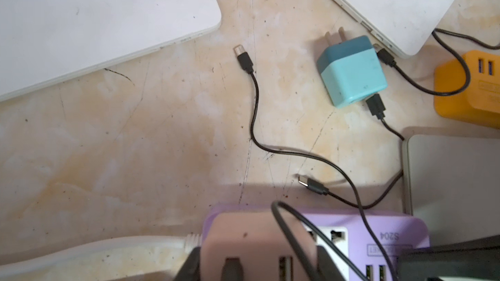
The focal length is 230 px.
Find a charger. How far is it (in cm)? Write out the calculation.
Position in the image: (348, 62)
Opposite edges: (339, 42), (362, 99)
Span in pixels = √((362 - 339)² + (99 - 42)²) = 61 px
Real span ≈ 4.6 cm
Distance from the camera = focal length × real span / span in pixels = 230 × 4.6 / 61 = 17.3 cm
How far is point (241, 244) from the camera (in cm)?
8.1
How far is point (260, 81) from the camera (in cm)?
19.7
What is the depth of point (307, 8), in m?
0.213
